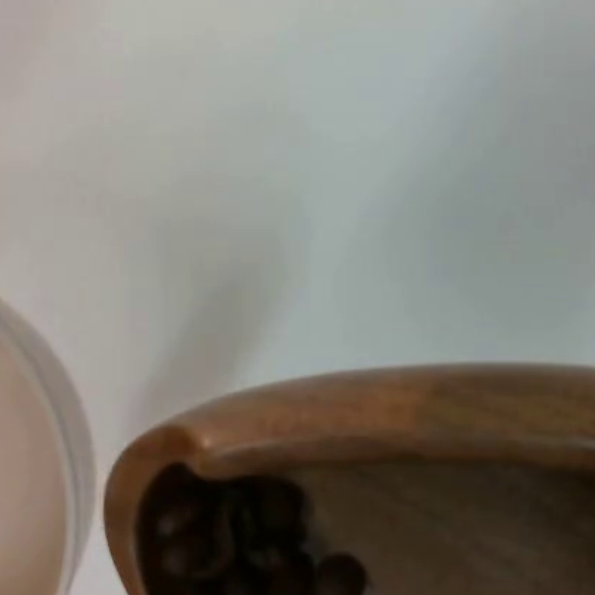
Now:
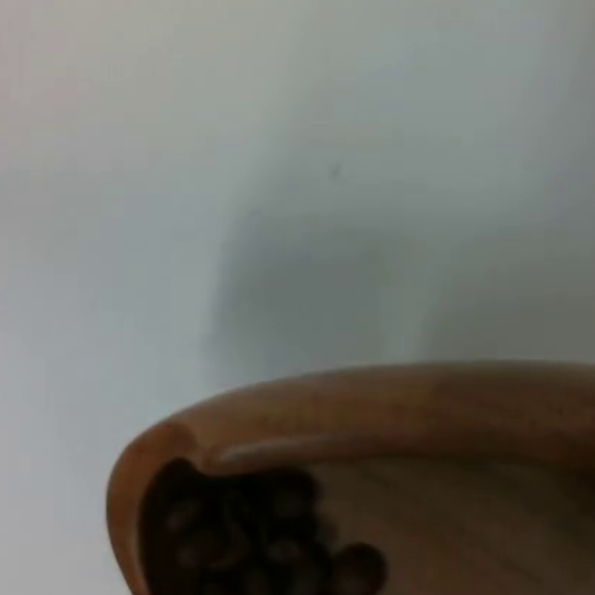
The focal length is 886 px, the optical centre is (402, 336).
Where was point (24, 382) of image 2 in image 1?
hidden
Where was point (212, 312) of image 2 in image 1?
hidden
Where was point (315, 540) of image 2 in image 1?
moved
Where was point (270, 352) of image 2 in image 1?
hidden
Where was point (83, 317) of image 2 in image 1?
hidden
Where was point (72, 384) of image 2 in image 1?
hidden
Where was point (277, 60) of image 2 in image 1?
out of view
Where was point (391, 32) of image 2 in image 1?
out of view
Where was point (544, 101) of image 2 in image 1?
out of view
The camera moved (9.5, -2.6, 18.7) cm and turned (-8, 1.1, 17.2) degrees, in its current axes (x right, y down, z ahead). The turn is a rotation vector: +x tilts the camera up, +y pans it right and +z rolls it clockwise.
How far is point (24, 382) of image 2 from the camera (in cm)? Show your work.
Match in image 1: hidden, so can't triangulate
Depth by eye ≈ 19.1 cm
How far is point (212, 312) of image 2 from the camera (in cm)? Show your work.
Match in image 1: hidden, so can't triangulate
Depth by eye ≈ 18.7 cm
